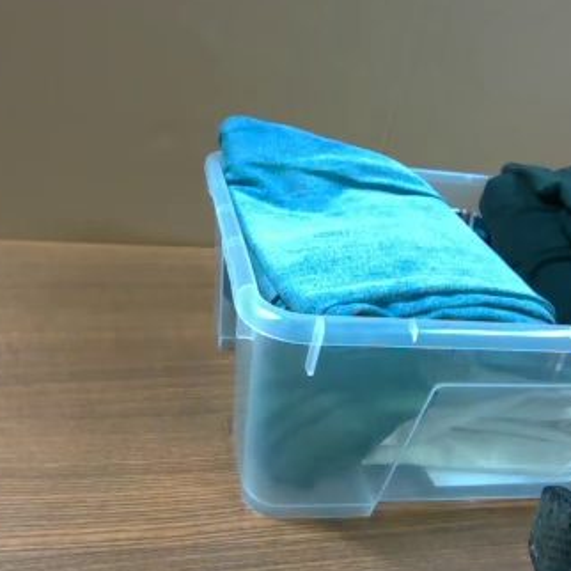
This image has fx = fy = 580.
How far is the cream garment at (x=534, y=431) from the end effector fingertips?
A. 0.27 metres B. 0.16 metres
A
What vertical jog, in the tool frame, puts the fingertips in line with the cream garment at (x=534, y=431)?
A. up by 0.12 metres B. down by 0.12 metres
B
